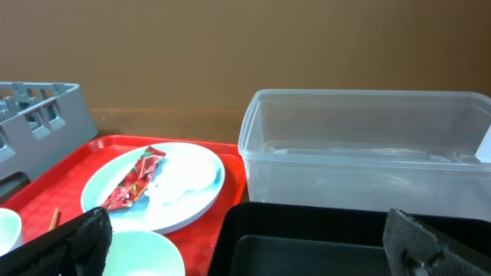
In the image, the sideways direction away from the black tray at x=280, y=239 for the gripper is left.
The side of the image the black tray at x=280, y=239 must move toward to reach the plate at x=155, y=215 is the left.
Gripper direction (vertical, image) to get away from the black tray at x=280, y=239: up.
